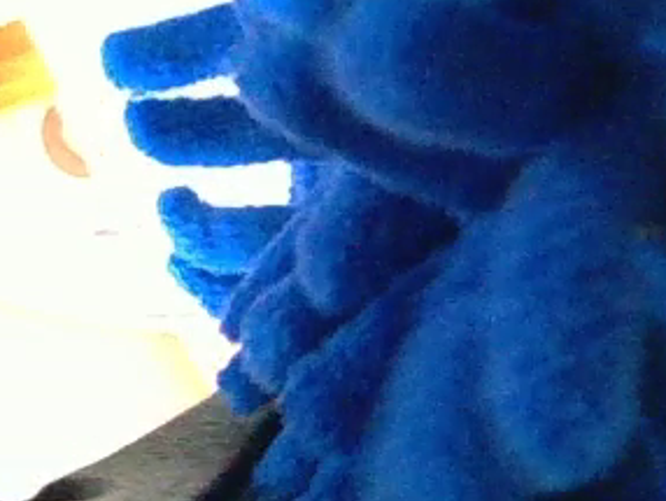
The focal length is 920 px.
Does point column 492, row 115 appear closer to the camera than point column 108, row 376 in this picture? (yes/no) -> yes
between point column 587, row 68 and point column 78, row 406 which is further from camera -> Looks like point column 78, row 406.
Depth estimate for point column 161, row 450, please. Give it in millimeters. A rough figure will do. -> I'd say 92 millimetres.
Along the viewing direction, how far away is point column 173, row 453, in millimeters? A rough figure will do. -> 90 millimetres, roughly.
the depth at point column 362, row 271, in millimeters? A rough figure will do. -> The depth is 78 millimetres.
